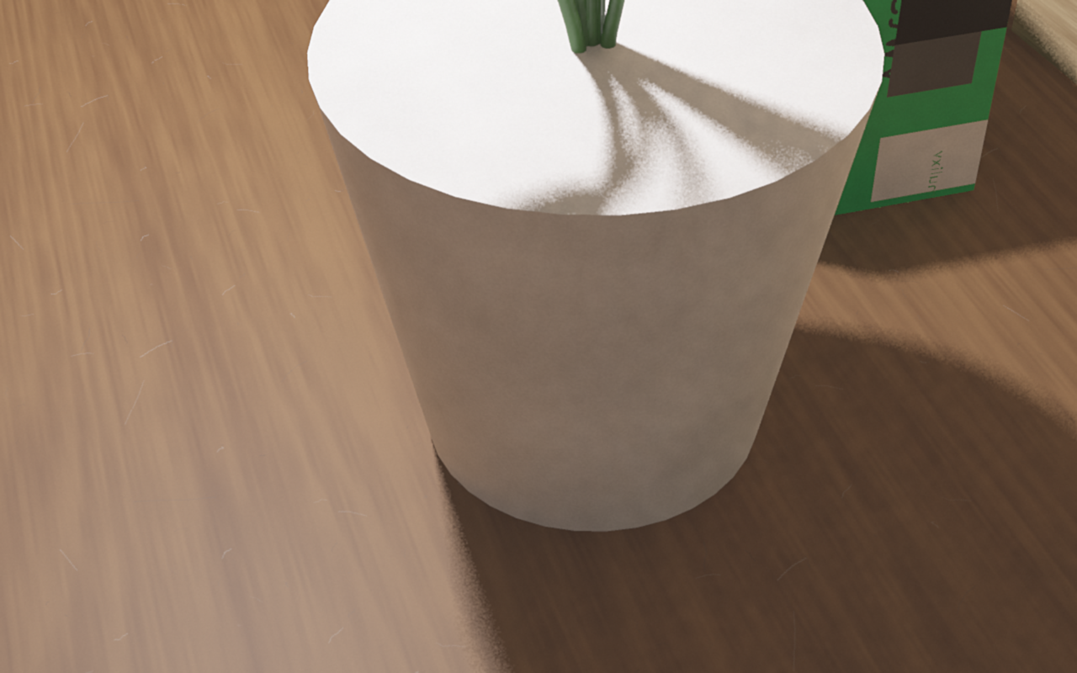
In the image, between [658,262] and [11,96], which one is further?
[11,96]

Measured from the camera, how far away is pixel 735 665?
1.360ft

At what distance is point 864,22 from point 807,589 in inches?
5.93

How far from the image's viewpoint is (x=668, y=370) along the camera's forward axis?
0.395 m

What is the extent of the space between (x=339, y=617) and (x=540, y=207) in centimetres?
14.1

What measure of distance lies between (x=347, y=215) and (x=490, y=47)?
172mm

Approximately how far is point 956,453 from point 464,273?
176 mm

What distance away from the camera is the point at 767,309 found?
39.8 centimetres

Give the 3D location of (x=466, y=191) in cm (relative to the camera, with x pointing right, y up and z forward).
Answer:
(-1.6, 3.2, 35.5)

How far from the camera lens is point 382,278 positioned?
1.362 ft

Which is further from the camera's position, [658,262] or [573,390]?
[573,390]

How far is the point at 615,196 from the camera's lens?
13.87 inches

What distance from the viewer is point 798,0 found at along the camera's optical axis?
1.354ft

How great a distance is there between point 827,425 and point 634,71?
0.467 feet

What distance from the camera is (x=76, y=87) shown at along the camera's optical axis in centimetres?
62.3

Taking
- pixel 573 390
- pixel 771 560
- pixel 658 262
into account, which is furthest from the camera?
pixel 771 560

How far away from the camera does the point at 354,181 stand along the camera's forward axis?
385mm

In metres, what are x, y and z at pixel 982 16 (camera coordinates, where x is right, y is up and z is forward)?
(0.142, 0.102, 0.512)

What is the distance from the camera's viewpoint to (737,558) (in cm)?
44.1

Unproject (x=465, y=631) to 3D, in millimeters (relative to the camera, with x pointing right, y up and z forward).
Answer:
(-19, -78, 424)

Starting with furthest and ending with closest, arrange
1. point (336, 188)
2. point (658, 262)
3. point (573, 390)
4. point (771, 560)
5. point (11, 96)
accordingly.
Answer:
point (11, 96) > point (336, 188) > point (771, 560) > point (573, 390) > point (658, 262)

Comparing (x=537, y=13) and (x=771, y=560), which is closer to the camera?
(x=537, y=13)

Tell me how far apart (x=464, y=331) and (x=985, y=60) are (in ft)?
0.749
